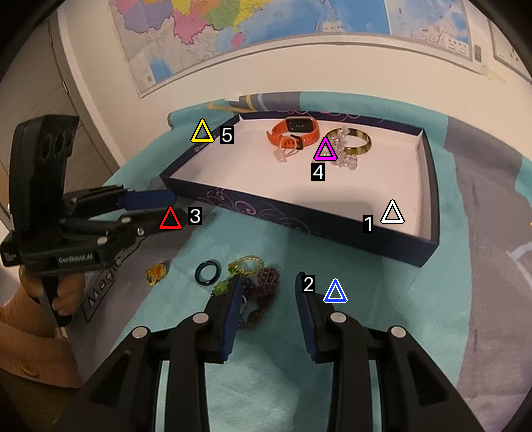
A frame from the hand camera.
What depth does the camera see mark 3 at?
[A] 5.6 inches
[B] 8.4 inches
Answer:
[A]
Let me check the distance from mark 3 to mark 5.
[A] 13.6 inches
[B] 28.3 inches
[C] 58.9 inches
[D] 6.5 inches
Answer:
[A]
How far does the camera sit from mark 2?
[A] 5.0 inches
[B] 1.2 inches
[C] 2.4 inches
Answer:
[A]
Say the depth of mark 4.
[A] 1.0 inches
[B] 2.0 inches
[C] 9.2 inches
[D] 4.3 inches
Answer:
[C]
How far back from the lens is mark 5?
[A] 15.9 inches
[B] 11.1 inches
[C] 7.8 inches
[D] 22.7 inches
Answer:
[A]
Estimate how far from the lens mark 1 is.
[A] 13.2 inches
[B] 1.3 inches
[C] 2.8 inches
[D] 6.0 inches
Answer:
[D]
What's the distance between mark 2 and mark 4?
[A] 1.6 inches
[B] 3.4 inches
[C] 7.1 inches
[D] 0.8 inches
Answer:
[C]
